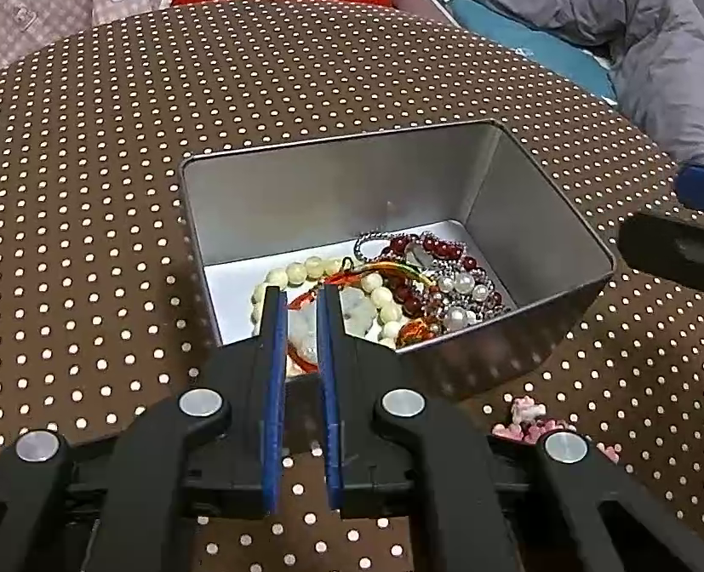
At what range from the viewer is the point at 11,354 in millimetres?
183

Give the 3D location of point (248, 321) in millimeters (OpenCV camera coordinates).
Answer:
(-42, 15, 215)

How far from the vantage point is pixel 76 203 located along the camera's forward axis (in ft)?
0.773

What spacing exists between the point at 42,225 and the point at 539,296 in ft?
0.764

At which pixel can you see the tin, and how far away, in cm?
(545, 224), 20.8 cm

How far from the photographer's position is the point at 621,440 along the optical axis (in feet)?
0.677

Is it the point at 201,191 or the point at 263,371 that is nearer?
the point at 263,371

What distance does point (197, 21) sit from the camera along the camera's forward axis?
36.2 cm

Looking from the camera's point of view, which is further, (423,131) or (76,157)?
(76,157)

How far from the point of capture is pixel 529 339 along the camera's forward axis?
0.599 feet

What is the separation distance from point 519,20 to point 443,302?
1.143m

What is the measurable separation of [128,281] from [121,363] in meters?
0.041

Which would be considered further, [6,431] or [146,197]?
[146,197]

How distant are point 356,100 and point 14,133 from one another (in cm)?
21.9

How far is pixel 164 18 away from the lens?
14.21 inches

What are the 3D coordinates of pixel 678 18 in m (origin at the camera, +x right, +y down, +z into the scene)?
(0.665, -0.475, 0.792)

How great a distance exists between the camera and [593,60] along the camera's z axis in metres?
1.066

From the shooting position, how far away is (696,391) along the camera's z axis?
0.225m
